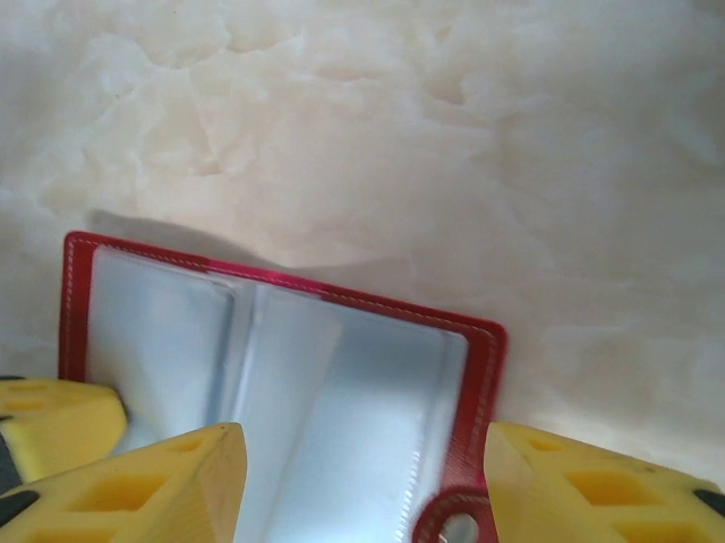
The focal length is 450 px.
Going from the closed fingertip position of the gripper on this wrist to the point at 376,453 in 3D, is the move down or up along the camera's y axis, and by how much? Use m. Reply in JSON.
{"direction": "down", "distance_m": 0.021}

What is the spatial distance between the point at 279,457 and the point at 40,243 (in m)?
0.134

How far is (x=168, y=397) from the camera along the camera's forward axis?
0.164 meters

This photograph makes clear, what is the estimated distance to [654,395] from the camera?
0.120 metres

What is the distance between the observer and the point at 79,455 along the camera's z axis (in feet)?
0.467

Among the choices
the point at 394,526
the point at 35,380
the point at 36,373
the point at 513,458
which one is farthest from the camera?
the point at 36,373

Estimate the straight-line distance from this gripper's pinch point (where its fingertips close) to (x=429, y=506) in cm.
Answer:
6.0

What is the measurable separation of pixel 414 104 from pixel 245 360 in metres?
0.102

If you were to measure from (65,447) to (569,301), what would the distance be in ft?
0.520

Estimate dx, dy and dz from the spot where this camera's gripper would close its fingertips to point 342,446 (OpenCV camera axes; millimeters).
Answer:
(-7, 20, 52)

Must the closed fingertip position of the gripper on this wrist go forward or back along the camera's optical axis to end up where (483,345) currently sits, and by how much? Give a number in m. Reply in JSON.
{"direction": "forward", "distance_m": 0.040}

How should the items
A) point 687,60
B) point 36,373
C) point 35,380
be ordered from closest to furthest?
point 687,60 → point 35,380 → point 36,373

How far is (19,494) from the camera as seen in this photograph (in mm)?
64

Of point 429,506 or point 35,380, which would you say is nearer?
point 429,506

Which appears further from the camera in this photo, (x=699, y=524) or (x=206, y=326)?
(x=206, y=326)

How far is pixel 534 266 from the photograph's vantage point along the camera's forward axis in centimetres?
12.9

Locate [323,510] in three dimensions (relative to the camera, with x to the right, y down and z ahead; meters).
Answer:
(-0.013, 0.077, 0.146)

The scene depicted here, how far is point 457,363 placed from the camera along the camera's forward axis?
0.443 feet

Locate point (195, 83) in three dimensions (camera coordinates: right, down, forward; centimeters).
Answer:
(-6.1, -7.1, 16.2)

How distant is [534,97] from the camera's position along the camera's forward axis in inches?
5.09

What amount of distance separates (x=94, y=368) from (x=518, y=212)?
0.167 m

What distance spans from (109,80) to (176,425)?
13.6 centimetres

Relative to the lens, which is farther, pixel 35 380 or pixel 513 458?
pixel 35 380

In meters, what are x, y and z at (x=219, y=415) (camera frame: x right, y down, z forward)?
(-0.051, 0.049, 0.157)

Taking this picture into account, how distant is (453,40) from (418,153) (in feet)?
0.118

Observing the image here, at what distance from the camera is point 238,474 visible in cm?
9.0

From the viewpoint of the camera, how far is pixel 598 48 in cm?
12.4
